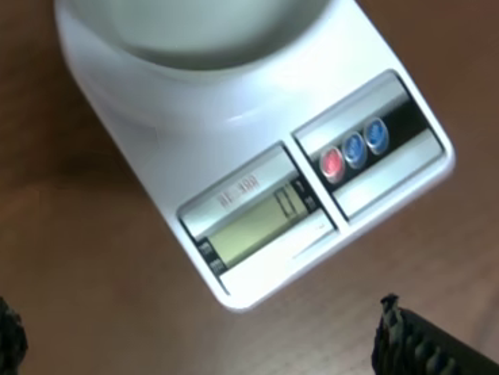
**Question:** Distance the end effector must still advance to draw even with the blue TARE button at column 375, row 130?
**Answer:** 15.1 centimetres.

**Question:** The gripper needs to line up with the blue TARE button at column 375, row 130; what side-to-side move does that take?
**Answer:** Right: 9.3 centimetres.

